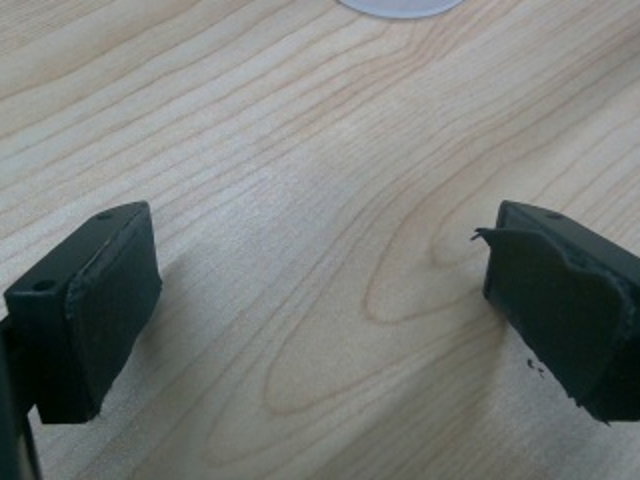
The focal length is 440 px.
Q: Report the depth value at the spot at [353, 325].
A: In this image, the depth of the spot at [353, 325] is roughly 0.102m.
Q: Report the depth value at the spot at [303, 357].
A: In this image, the depth of the spot at [303, 357] is roughly 0.099m.
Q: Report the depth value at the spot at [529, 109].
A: In this image, the depth of the spot at [529, 109] is roughly 0.132m.
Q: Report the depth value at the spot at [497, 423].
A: In this image, the depth of the spot at [497, 423] is roughly 0.096m.
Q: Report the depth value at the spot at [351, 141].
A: In this image, the depth of the spot at [351, 141] is roughly 0.123m.
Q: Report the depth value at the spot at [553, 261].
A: In this image, the depth of the spot at [553, 261] is roughly 0.078m.
